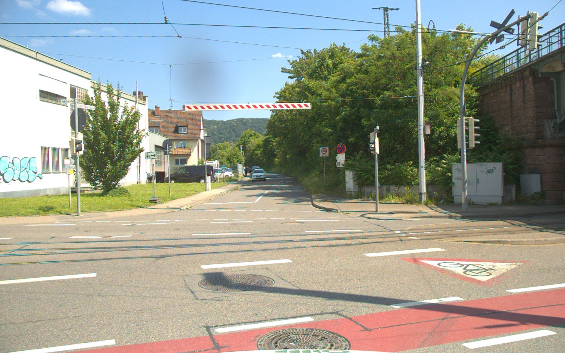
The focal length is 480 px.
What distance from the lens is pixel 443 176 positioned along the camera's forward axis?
2186cm

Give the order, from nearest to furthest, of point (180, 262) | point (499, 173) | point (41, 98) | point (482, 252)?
point (180, 262) → point (482, 252) → point (499, 173) → point (41, 98)

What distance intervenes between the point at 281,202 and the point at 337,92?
27.2 feet

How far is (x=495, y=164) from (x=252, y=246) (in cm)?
1473

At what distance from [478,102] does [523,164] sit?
384 cm

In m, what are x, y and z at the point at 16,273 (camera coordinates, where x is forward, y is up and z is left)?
(7.30, -1.46, 4.17)

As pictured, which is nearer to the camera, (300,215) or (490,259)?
(490,259)

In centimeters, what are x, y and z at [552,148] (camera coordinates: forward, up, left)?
(2014, 103, -1123)

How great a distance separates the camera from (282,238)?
35.0 ft

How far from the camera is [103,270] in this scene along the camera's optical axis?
7.37 m

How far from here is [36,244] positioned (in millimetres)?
10760

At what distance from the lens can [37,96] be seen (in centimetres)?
2854

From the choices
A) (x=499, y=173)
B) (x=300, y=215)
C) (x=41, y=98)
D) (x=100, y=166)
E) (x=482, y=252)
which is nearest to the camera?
(x=482, y=252)

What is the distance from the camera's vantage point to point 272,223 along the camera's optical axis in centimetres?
1529

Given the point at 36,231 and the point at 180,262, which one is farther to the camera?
the point at 36,231

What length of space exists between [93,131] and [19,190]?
5.50 m

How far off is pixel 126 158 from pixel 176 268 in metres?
19.2

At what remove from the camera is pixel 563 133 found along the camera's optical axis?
2028cm

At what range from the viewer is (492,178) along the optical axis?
2057 centimetres

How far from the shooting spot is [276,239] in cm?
1054

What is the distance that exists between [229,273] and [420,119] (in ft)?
53.2

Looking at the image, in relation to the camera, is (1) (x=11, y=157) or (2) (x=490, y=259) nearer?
(2) (x=490, y=259)

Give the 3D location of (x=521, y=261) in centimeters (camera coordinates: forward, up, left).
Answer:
(791, -139, -390)
